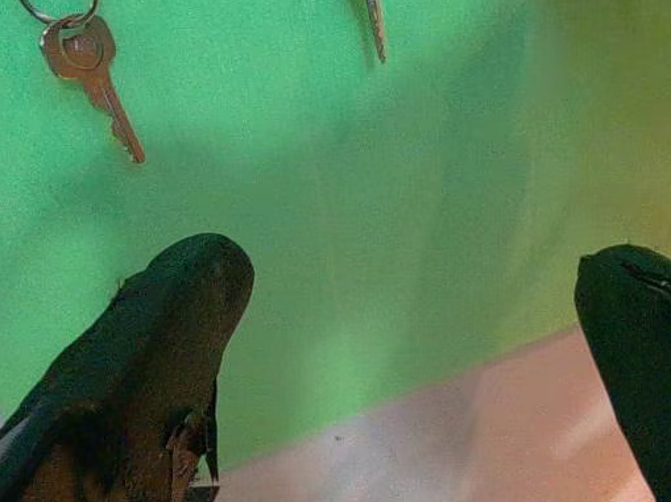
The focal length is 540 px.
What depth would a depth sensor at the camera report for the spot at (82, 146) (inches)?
The depth is 7.9 inches.

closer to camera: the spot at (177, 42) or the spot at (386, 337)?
That would be the spot at (177, 42).

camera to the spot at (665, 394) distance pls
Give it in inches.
About 2.8 inches from the camera.

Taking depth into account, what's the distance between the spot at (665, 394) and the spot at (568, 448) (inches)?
About 19.7 inches, straight-line.

